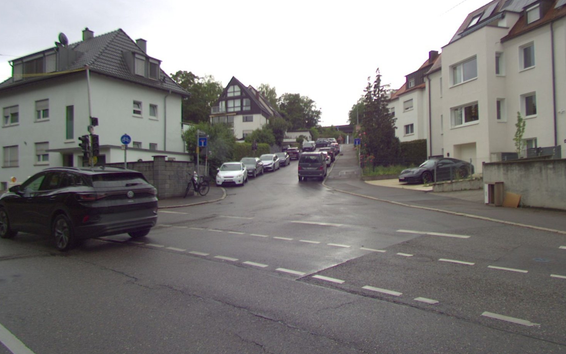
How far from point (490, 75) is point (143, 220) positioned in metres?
24.9

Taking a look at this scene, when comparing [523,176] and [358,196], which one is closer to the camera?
[523,176]

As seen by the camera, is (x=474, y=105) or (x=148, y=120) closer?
(x=474, y=105)

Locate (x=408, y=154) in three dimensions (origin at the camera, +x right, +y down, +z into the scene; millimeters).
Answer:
(11145, -1938, 33771)

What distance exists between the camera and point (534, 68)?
2274 cm

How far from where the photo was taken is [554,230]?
8.06 meters

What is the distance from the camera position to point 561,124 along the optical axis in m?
21.2

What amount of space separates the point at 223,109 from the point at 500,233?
6651 cm

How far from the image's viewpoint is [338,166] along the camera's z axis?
1550 inches

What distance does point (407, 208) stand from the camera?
503 inches

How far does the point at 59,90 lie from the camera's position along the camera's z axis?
25.9 m

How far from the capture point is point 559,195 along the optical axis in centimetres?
1116

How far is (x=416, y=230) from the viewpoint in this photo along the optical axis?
852 centimetres

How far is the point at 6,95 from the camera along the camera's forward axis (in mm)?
29461

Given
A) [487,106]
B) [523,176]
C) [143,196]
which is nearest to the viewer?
[143,196]

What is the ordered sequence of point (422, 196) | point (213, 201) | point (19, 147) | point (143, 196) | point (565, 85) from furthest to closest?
point (19, 147) → point (565, 85) → point (213, 201) → point (422, 196) → point (143, 196)

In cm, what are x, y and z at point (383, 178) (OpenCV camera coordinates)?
(705, 10, 2677)

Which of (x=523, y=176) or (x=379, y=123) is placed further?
(x=379, y=123)

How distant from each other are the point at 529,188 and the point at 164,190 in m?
11.3

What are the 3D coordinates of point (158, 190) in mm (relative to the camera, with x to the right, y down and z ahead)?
(-2340, 247, 7277)

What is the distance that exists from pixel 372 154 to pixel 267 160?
11.4 m

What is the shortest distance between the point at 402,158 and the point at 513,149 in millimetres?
10181

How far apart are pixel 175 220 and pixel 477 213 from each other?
8.20m
